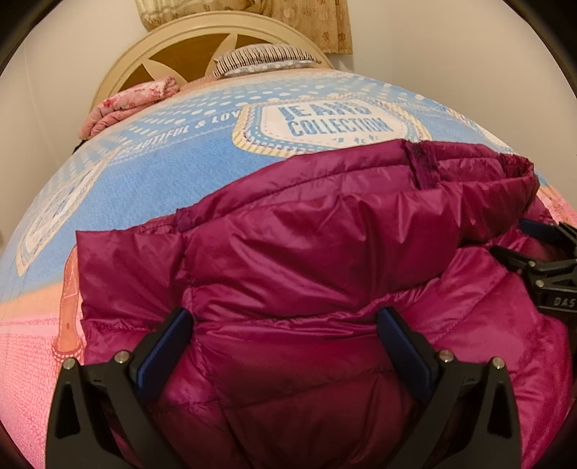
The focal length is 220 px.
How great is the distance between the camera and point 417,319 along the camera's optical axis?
0.100 meters

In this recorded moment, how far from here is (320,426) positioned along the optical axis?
0.069m

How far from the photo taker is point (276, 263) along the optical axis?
9.7 cm

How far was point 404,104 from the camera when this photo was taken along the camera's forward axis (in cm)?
40.9

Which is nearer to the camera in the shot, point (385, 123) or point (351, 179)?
point (351, 179)

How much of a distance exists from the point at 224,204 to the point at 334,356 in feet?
0.304

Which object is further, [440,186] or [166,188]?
[166,188]

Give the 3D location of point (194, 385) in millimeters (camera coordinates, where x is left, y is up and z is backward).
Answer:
(41, -65, -83)

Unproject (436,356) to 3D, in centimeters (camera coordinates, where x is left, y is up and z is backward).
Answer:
(-5.9, -4.2, -6.2)

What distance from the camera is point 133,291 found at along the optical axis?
4.03 inches

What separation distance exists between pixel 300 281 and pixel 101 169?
0.469 meters

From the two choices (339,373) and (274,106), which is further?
(274,106)

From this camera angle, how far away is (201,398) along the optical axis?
79 millimetres

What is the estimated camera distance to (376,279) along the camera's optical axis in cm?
10.1

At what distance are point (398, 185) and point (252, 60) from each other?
50.83 inches

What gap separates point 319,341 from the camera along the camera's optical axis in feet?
0.326

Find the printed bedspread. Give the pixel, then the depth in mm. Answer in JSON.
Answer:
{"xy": [151, 169], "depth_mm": 256}

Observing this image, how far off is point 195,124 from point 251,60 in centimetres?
95.9
